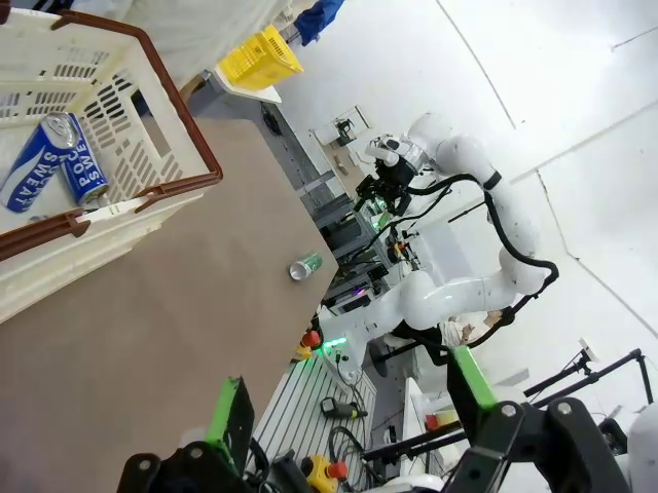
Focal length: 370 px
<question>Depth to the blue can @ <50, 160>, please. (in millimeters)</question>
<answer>304 millimeters</answer>
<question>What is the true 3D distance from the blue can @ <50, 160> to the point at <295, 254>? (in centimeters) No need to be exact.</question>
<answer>76 centimeters</answer>
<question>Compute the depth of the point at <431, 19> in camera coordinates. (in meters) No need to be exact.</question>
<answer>3.77 meters</answer>
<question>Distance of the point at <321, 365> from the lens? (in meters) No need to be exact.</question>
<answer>1.11 meters</answer>
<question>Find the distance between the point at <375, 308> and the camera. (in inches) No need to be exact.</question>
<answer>44 inches</answer>
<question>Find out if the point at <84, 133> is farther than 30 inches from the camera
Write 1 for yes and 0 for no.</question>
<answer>0</answer>
